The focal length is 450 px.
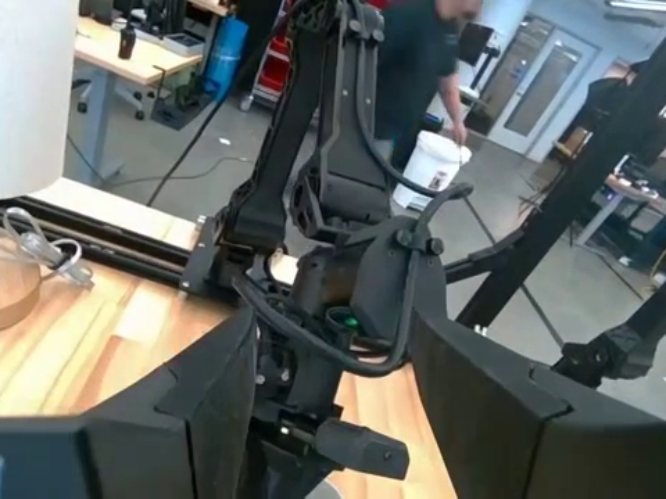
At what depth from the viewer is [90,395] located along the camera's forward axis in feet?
1.438

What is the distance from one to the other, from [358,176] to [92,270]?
388 millimetres

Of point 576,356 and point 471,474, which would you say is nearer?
point 471,474

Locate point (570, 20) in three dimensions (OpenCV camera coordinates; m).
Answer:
(2.474, -2.403, 4.899)

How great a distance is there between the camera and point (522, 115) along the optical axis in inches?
209.78

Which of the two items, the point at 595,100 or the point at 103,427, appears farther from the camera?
the point at 595,100

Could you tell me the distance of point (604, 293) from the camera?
14.004ft

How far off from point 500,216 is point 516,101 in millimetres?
1698

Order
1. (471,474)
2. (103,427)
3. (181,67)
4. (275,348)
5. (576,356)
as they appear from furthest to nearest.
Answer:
(181,67), (576,356), (275,348), (471,474), (103,427)

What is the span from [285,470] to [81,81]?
3.401 metres

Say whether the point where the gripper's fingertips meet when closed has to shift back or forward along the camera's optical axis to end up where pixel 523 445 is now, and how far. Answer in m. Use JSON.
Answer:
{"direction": "back", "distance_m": 0.045}

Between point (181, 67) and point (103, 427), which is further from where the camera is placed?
point (181, 67)

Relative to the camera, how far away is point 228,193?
2799 millimetres

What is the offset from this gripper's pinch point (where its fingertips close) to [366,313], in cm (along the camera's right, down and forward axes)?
(1.8, 1.7, 15.3)

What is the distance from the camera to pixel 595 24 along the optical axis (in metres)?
4.897

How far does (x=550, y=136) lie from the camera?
5372 mm

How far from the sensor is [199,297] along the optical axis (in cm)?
63.0

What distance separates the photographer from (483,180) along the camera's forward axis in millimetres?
5112

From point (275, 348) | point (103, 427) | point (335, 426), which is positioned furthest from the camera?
point (275, 348)

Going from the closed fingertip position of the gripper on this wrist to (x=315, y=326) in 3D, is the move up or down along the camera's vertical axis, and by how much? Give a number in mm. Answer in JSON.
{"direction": "down", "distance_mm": 32}

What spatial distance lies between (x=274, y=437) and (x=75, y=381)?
0.891ft

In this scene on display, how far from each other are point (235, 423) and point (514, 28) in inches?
224.08

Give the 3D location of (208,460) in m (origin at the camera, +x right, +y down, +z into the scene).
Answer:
(-0.019, 0.031, 0.065)

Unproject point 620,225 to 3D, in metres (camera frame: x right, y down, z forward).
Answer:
(3.094, -0.261, 5.090)

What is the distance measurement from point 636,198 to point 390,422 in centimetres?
527.0

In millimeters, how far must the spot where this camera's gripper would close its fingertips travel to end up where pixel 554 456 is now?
58

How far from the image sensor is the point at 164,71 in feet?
5.422
